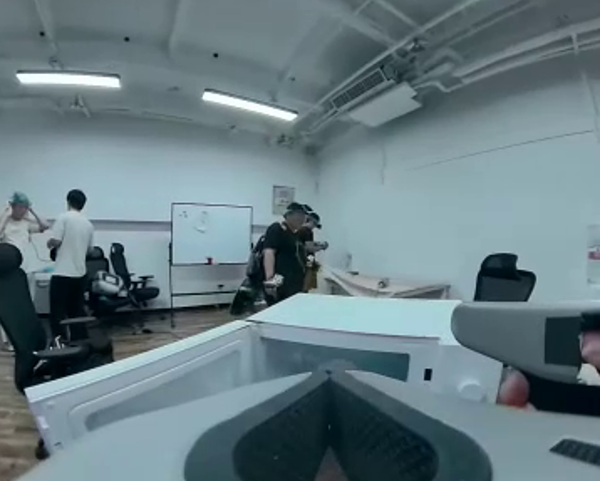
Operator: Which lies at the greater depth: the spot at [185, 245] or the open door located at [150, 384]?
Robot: the spot at [185, 245]
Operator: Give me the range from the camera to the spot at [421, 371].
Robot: 0.352 m
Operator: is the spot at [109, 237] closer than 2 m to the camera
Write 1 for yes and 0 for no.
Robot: 0
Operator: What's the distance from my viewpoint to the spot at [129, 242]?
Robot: 3.565 m
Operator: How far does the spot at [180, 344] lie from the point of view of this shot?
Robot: 0.353 m
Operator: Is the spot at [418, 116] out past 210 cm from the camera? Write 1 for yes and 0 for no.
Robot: 1
